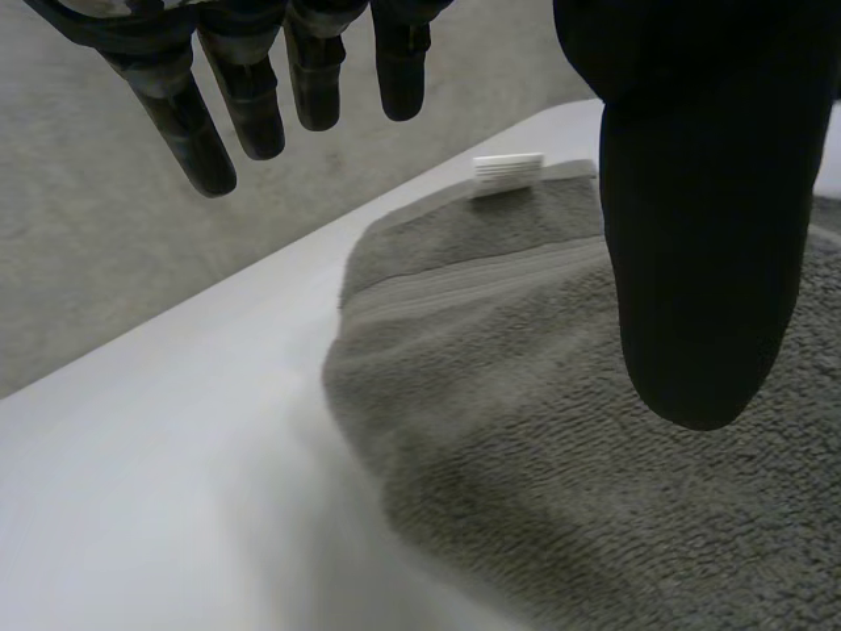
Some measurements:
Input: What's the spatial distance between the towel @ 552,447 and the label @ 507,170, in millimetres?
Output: 203
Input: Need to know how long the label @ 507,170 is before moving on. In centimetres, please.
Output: 4.6
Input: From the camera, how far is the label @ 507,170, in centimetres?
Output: 33.2
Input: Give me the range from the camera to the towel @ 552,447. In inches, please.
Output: 7.4
